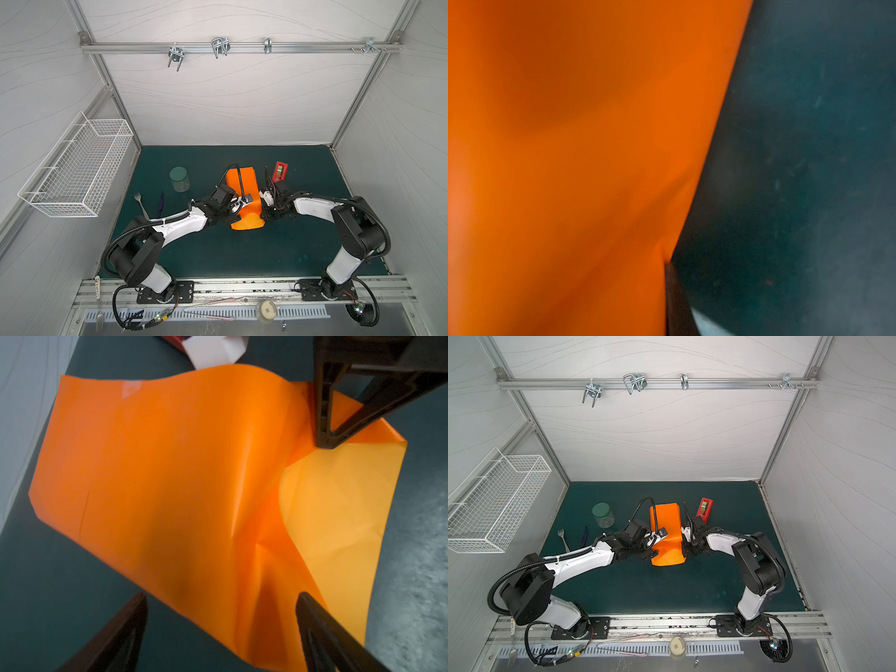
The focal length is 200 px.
how far is pixel <865, 88> from pixel <847, 127> in real life
It comes to 1.2 cm.
In this photo, does pixel <865, 88> lie less than 11 cm from the point the shot was taken from?
yes
Judge whether pixel <847, 127> lies more than 10 cm away from the camera.
no
